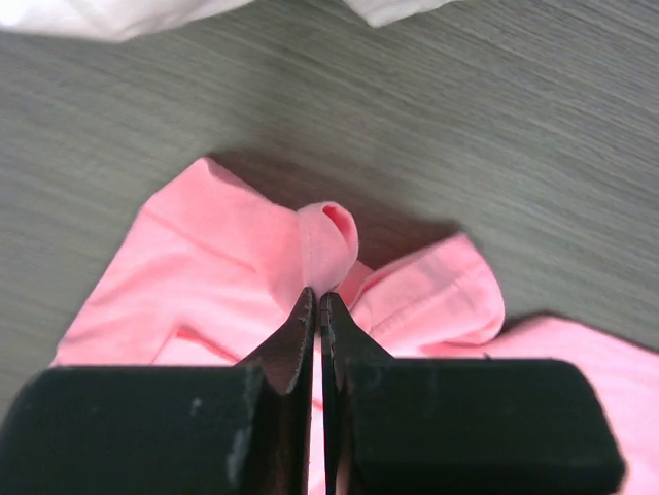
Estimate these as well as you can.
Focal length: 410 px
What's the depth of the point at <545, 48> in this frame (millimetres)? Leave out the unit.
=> 191
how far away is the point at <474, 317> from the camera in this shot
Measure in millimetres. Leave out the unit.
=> 216
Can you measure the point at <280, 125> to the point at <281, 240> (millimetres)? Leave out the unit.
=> 60
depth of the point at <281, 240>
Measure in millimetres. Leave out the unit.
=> 213
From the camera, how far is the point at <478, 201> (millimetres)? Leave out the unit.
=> 220
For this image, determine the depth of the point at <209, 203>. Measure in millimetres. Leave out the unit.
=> 223
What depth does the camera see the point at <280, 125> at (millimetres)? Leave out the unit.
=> 210
